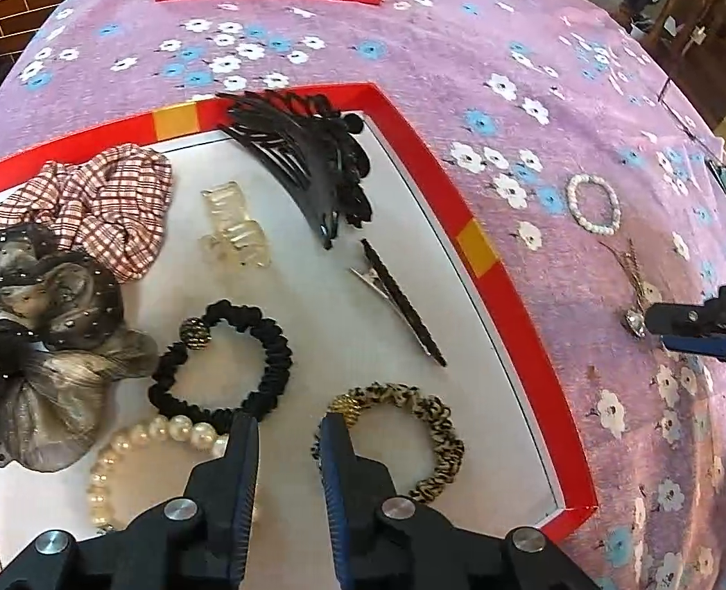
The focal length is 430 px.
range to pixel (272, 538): 5.6 inches.
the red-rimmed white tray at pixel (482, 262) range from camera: 8.2 inches.
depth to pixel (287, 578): 5.4 inches.
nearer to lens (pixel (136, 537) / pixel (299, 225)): Pixel (136, 537).
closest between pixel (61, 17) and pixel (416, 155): Pixel (416, 155).
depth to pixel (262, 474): 6.0 inches.
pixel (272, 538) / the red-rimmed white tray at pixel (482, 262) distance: 6.2 inches.
